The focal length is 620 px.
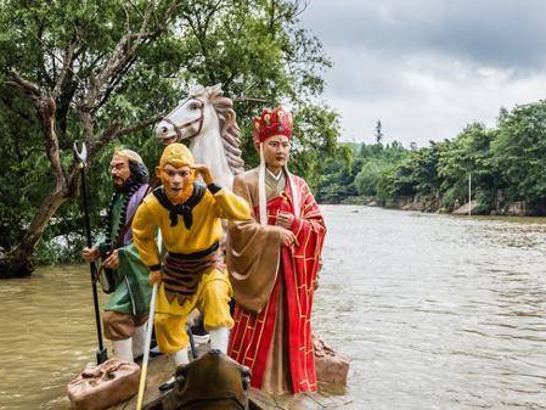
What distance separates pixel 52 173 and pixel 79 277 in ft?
8.20

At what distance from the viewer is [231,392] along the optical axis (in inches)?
139

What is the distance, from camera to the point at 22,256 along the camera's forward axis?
1352 centimetres

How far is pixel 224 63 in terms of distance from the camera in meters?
15.7

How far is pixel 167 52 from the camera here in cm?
1545

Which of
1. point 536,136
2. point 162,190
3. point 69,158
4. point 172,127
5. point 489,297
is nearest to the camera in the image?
point 162,190

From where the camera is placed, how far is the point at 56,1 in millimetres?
12717

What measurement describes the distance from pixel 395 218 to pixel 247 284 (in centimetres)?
4928

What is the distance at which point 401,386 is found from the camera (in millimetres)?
5972

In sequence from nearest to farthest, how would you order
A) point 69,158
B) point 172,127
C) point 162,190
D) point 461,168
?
point 162,190 → point 172,127 → point 69,158 → point 461,168

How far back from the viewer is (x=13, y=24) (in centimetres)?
1331

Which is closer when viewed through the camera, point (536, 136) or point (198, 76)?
point (198, 76)

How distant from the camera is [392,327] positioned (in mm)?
8928

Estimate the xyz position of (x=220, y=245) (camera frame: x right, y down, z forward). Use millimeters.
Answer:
(-395, 304, 4745)

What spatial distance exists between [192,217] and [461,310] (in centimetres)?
748

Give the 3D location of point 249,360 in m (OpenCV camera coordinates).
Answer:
(-0.17, 1.14, 4.57)

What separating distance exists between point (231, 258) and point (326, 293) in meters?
8.12

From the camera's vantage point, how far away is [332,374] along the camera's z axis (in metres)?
5.45

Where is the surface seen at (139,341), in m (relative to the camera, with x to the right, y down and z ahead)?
(-1.07, 1.09, 5.05)

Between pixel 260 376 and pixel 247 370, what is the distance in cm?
91

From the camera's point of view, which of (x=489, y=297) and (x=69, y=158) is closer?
(x=489, y=297)

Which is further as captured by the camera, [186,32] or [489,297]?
[186,32]

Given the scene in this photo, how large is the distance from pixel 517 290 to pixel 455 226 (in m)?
26.8
